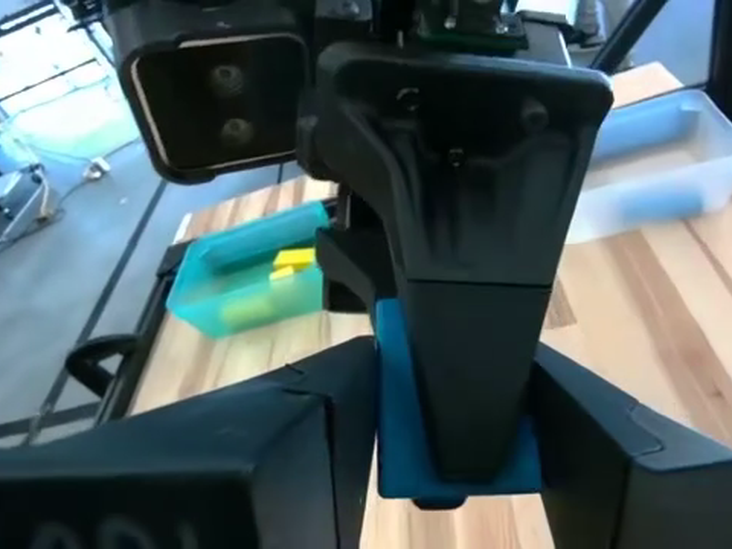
(1) Need the farther of the spot at pixel x=462, y=255 and the spot at pixel x=249, y=497 from the camera.
Solution: The spot at pixel x=462, y=255.
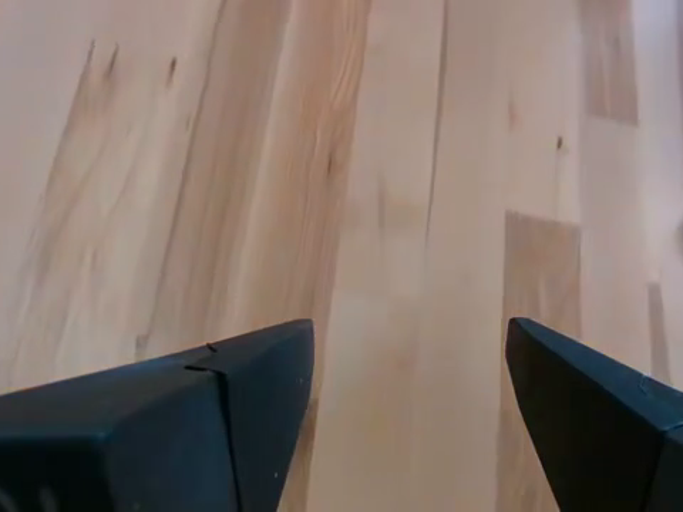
(2) Need the farther of the spot at pixel x=437, y=299 and the spot at pixel x=289, y=485 from the camera.
Solution: The spot at pixel x=437, y=299.
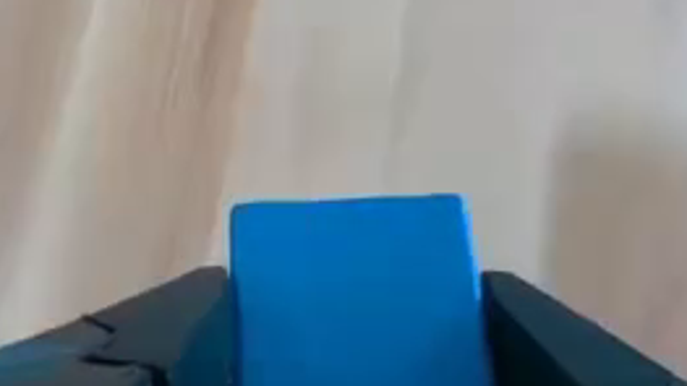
(3) Need the farther of the spot at pixel x=246, y=374 and the spot at pixel x=249, y=139 from the camera.
Solution: The spot at pixel x=249, y=139.
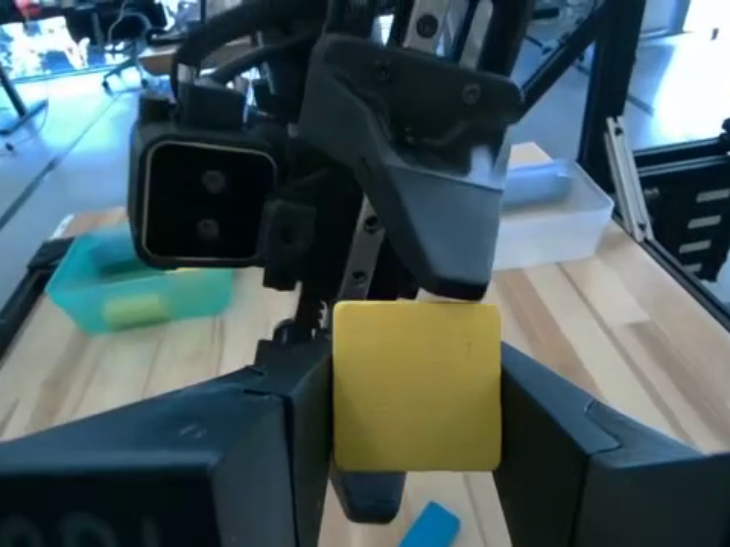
(4) Need the farther of the spot at pixel x=96, y=369 and the spot at pixel x=382, y=313 from the camera.
Solution: The spot at pixel x=96, y=369.
